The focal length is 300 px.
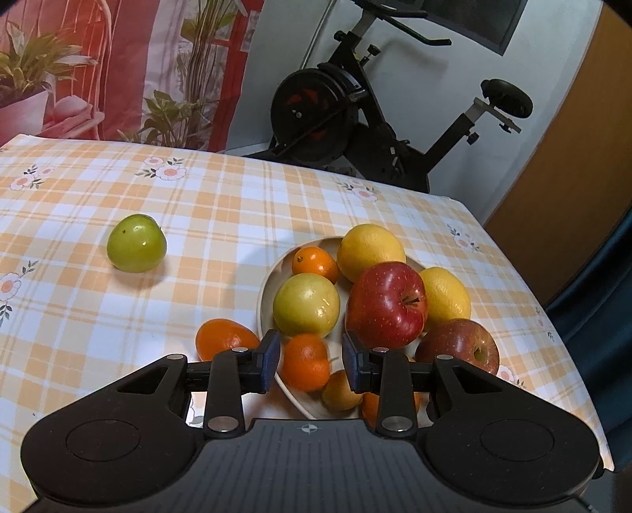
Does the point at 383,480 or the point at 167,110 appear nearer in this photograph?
the point at 383,480

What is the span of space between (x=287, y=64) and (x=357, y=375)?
157.4 centimetres

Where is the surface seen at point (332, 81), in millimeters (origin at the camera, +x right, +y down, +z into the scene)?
(98, -773, 1049)

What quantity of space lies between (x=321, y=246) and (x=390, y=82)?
1.315m

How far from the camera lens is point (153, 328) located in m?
0.182

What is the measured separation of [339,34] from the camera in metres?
0.945

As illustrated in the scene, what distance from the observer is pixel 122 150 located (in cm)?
32.3

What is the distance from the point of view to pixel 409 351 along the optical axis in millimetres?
229

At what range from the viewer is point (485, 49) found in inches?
32.67

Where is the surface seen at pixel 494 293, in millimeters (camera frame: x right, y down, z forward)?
(251, 36, 342)

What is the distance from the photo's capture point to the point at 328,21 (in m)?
1.161

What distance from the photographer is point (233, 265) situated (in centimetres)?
24.6

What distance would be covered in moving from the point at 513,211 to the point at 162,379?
84.0 centimetres

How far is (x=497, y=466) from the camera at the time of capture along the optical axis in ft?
0.132

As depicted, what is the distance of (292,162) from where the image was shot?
1386mm

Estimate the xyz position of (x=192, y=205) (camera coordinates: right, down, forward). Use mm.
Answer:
(-121, -65, 285)

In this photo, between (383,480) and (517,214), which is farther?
(517,214)

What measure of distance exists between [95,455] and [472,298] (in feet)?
1.208

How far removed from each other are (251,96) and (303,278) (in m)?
1.383

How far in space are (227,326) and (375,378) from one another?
10.4cm

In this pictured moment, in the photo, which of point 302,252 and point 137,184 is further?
point 137,184

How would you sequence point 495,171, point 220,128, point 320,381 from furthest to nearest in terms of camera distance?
point 495,171, point 220,128, point 320,381

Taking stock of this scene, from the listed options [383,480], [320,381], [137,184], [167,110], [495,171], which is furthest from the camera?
[495,171]
